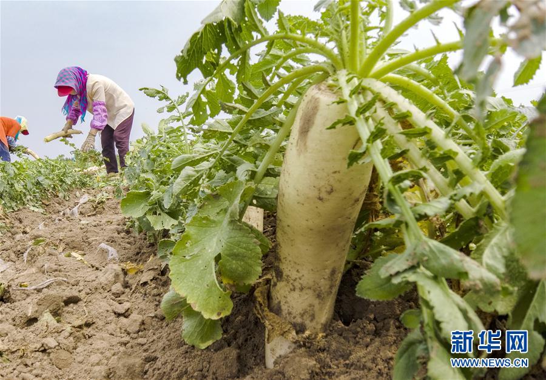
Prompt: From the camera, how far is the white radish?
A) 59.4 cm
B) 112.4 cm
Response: A) 59.4 cm

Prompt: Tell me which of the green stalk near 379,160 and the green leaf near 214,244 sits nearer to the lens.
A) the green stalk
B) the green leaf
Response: A) the green stalk

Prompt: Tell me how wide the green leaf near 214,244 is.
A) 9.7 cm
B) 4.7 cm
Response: A) 9.7 cm

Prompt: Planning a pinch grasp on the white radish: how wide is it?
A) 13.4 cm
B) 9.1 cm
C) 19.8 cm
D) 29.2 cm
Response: B) 9.1 cm

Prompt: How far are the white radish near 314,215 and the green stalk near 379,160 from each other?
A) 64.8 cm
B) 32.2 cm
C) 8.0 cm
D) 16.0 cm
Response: D) 16.0 cm

